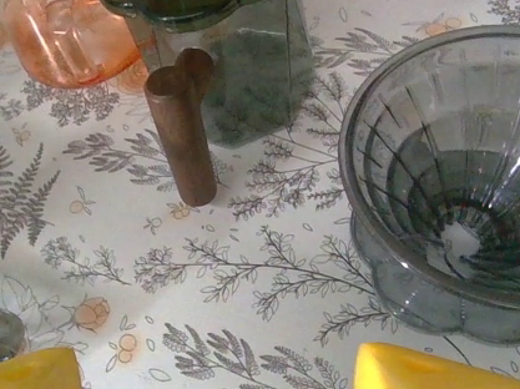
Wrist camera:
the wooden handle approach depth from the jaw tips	11.8 centimetres.
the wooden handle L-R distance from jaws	Left 1.2 centimetres.
